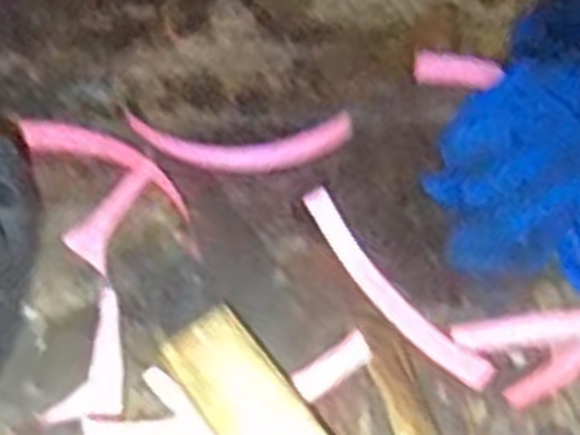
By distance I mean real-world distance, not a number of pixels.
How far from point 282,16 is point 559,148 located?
21.5 centimetres

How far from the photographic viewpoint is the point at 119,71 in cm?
69.4

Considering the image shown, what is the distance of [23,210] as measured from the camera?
0.59 meters

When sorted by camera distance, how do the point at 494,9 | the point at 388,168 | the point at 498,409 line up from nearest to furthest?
the point at 498,409 → the point at 388,168 → the point at 494,9

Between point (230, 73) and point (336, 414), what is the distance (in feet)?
0.83

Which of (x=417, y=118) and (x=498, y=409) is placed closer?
(x=498, y=409)

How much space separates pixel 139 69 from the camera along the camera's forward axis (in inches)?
27.30

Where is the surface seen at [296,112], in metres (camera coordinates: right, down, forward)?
(0.004, -0.065, 0.672)

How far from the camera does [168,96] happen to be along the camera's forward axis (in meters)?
0.68

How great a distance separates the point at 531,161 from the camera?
611 millimetres

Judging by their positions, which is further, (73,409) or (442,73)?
(442,73)

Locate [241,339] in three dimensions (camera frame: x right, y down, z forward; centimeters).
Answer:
(-2.4, 6.2, 54.6)

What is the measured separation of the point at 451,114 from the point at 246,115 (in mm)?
126

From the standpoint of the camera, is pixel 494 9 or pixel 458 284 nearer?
pixel 458 284

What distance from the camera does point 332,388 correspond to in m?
0.53

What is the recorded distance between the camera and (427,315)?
56.7 centimetres

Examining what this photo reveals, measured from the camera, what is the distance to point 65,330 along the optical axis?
58.3 cm

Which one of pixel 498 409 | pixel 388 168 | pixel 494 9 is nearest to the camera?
pixel 498 409

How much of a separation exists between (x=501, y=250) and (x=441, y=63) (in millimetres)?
142

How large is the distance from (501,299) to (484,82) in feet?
0.50

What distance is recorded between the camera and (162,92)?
0.68 m

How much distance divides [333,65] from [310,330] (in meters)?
0.20

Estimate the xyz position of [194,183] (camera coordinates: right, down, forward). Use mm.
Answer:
(-55, -20, 629)
